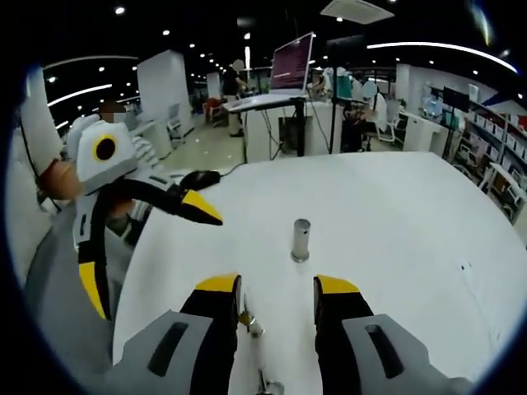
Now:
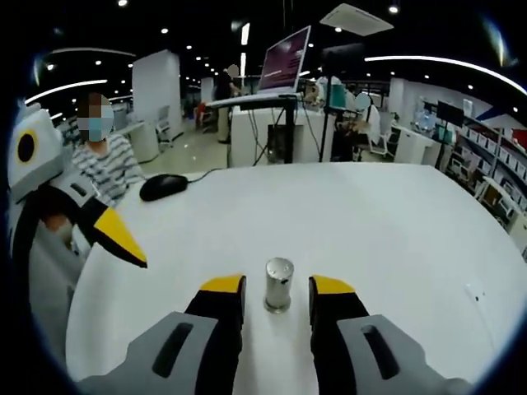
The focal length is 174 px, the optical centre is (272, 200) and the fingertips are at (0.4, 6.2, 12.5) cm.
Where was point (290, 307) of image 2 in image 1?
[308, 259]
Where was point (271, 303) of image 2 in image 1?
[296, 254]
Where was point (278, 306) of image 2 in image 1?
[301, 256]
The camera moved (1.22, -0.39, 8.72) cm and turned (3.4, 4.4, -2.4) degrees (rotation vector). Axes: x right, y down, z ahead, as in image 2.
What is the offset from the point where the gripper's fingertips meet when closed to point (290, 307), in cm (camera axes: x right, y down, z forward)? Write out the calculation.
In image 1: (308, 259)
Lens distortion: too large to triangulate
Estimated depth ≈ 14.3 cm
Right of the camera ≈ 1.7 cm
Down from the camera ≈ 10.2 cm
From the fingertips = (right, down, depth) - fingertips = (1.7, 10.2, 14.3) - (0.4, 6.2, 12.5) = (1.3, 4.0, 1.8) cm
Between the fingers? no
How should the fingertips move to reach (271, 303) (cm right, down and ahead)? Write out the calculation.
In image 1: (296, 254)
Lens distortion: too large to triangulate
Estimated depth ≈ 13.4 cm
Right of the camera ≈ -0.1 cm
Down from the camera ≈ 9.0 cm
From the fingertips = (right, down, depth) - fingertips = (-0.1, 9.0, 13.4) - (0.4, 6.2, 12.5) = (-0.5, 2.8, 0.9) cm
Between the fingers? no
